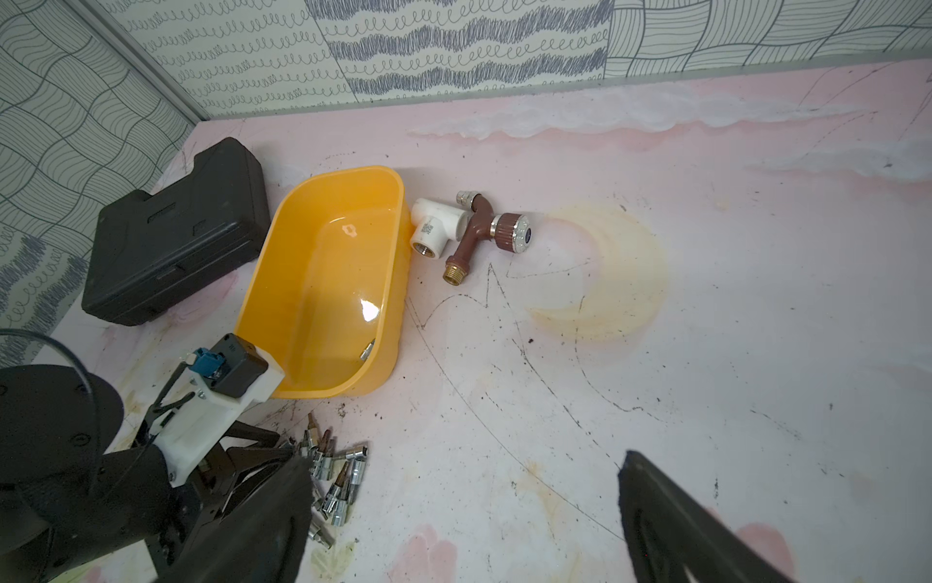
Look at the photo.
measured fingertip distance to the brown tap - 27 cm.
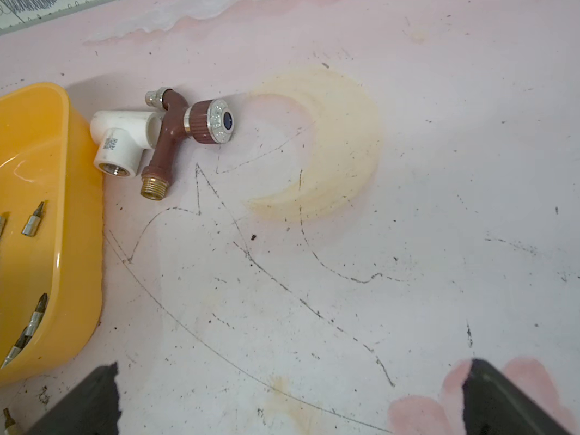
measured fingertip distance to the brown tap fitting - 26 cm.
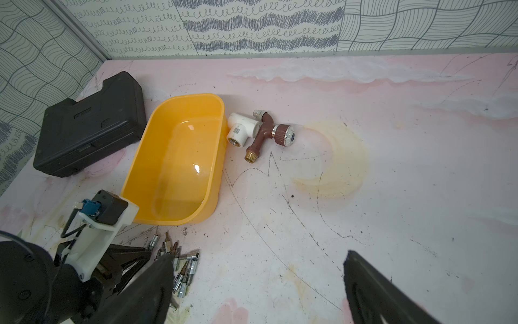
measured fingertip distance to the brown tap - 26 cm.
